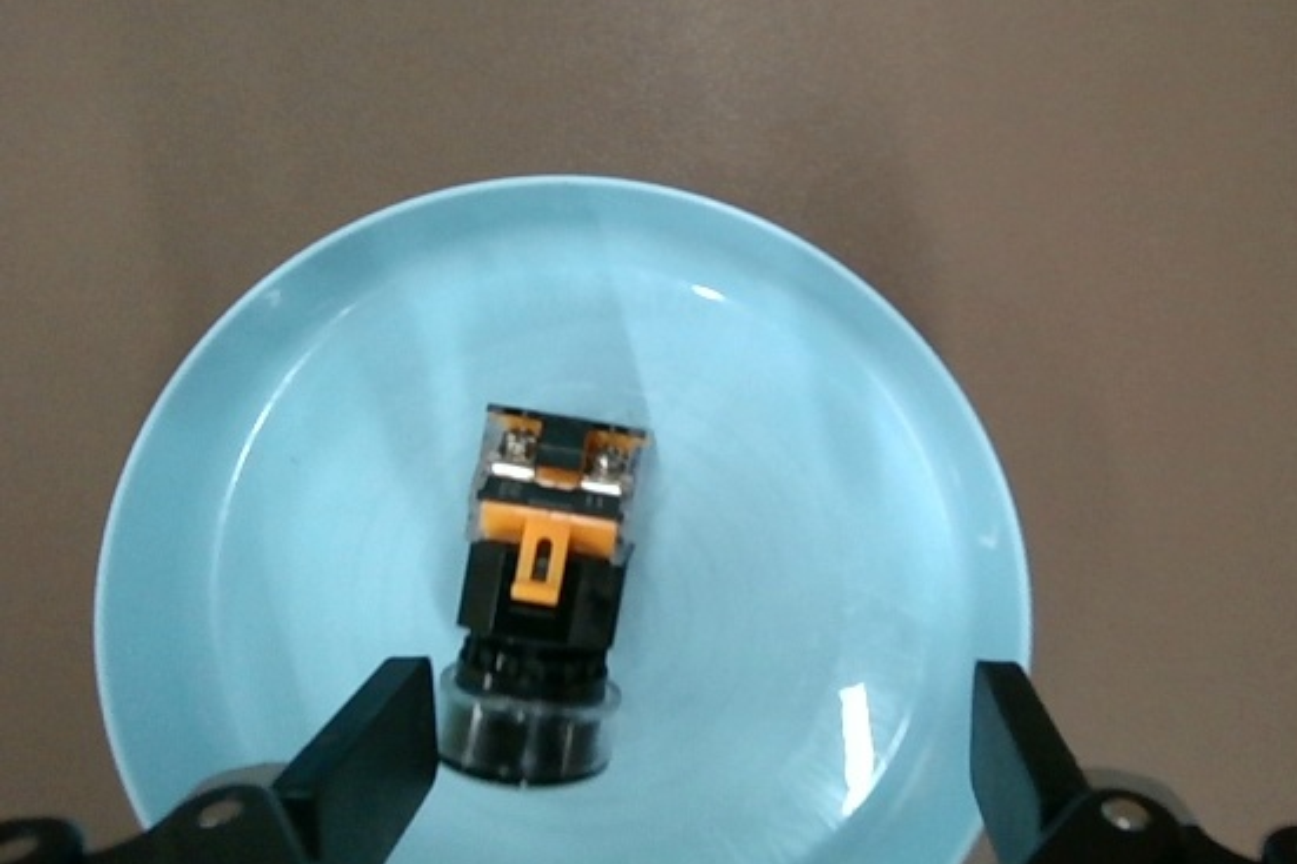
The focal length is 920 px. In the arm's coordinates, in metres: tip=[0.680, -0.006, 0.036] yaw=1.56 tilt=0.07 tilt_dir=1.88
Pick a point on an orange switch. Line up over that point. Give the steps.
Orange switch: at (547, 580)
Spot straight below the gripper: (702, 640)
Error right in the picture ~ -0.027 m
Error up in the picture ~ 0.024 m
Picture right, in the arm's axes = (cos(yaw), sin(yaw)) = (cos(1.56), sin(1.56)) = (0.011, 1.000)
Picture up, in the arm's axes = (-sin(yaw), cos(yaw)) = (-1.000, 0.011)
Move = error right * picture right + error up * picture up = -0.027 * (0.011, 1.000) + 0.024 * (-1.000, 0.011) = (-0.024, -0.027) m
New position = tip + move = (0.680, -0.006) + (-0.024, -0.027) = (0.656, -0.033) m
Length of the move = sqrt((-0.024)**2 + (-0.027)**2) = 0.036 m
Lined up already (within 0.02 m)? 0.036 >= 0.02, so no
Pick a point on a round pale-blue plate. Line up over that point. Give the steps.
Round pale-blue plate: at (281, 403)
Spot straight below the gripper: (702, 640)
Error right in the picture ~ -0.086 m
Error up in the picture ~ 0.054 m
Picture right, in the arm's axes = (cos(yaw), sin(yaw)) = (cos(1.56), sin(1.56)) = (0.011, 1.000)
Picture up, in the arm's axes = (-sin(yaw), cos(yaw)) = (-1.000, 0.011)
Move = error right * picture right + error up * picture up = -0.086 * (0.011, 1.000) + 0.054 * (-1.000, 0.011) = (-0.055, -0.085) m
New position = tip + move = (0.680, -0.006) + (-0.055, -0.085) = (0.625, -0.091) m
Length of the move = sqrt((-0.055)**2 + (-0.085)**2) = 0.101 m
Lined up already (within 0.02 m)? 0.101 >= 0.02, so no
